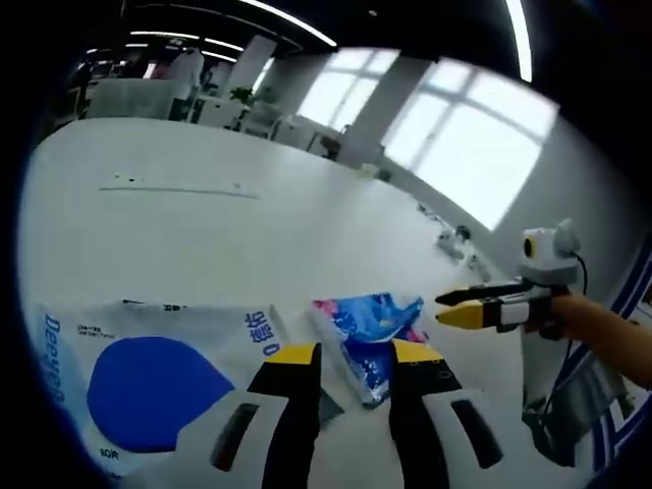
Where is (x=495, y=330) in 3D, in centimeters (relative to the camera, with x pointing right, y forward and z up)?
(34.9, 39.2, -18.6)

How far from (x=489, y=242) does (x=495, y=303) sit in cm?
202.3

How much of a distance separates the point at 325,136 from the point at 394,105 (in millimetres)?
1018

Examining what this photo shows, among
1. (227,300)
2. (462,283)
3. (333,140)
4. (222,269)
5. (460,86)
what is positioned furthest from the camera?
(333,140)

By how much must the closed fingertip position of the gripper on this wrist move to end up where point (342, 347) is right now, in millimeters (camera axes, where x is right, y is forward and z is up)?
(0, 28, -23)

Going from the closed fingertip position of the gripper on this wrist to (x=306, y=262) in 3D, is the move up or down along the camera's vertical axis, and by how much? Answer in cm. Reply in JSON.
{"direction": "up", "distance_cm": 3.6}

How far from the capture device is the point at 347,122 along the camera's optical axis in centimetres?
277.2

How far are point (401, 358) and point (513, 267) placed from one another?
7.150 feet

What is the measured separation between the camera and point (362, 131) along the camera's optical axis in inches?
103.59

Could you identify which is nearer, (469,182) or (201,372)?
(201,372)

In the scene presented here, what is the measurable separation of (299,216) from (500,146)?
7.541 ft

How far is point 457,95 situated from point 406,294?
2664mm

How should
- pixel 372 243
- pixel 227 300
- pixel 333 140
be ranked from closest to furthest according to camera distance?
pixel 227 300 → pixel 372 243 → pixel 333 140

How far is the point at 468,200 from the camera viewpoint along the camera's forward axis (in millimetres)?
1912

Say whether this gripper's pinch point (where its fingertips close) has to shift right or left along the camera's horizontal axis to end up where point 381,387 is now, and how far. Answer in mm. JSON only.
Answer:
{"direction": "right", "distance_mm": 32}

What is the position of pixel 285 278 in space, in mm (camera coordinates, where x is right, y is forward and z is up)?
(-65, 225, -30)

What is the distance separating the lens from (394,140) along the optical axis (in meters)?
2.391

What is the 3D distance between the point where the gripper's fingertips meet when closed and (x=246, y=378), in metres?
0.072

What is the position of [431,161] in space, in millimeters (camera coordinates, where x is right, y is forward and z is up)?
(949, 2137, 995)

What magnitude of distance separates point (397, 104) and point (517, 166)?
5.396ft

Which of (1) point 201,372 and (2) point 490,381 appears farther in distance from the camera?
(2) point 490,381

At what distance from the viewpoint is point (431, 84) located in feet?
6.416

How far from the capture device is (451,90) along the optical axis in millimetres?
1813

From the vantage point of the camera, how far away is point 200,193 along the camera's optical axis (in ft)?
0.860

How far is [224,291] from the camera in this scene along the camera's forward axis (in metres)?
0.168

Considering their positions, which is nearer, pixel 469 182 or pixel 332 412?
pixel 332 412

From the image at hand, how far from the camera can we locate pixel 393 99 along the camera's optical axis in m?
2.285
